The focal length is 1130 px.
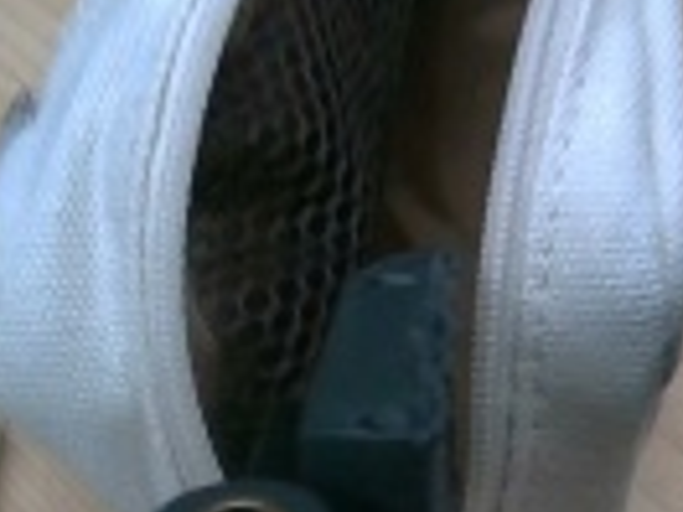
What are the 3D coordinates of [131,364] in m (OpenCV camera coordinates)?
(-0.020, 0.011, 0.115)

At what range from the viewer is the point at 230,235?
0.139m

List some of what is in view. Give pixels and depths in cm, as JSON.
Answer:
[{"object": "pencil case", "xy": [571, 173], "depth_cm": 8.8}]

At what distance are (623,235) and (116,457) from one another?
0.157ft

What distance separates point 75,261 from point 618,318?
2.16 inches

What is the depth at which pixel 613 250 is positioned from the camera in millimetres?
88

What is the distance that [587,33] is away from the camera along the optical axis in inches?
3.61

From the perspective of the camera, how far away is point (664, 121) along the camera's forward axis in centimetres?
9.1

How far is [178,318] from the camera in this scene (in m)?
0.112

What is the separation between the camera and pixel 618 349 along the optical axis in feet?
0.292

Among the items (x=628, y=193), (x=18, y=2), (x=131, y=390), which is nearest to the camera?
(x=628, y=193)

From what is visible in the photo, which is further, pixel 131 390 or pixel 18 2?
pixel 18 2

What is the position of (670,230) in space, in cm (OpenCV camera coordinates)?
(2.7, -0.2, 8.9)

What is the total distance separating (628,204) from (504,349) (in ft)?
0.050

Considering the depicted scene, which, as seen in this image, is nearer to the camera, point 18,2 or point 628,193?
point 628,193

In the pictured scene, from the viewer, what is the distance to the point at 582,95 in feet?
0.296

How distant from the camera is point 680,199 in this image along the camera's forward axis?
0.090 metres
